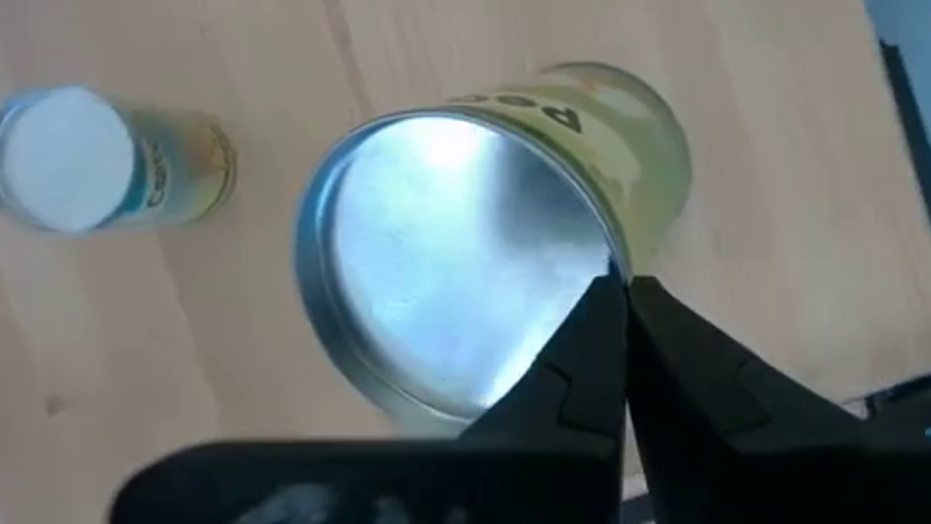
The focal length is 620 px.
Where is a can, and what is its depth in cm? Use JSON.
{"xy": [98, 164], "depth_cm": 28.4}
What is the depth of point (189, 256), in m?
0.38
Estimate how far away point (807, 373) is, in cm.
24.2
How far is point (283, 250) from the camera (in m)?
0.38
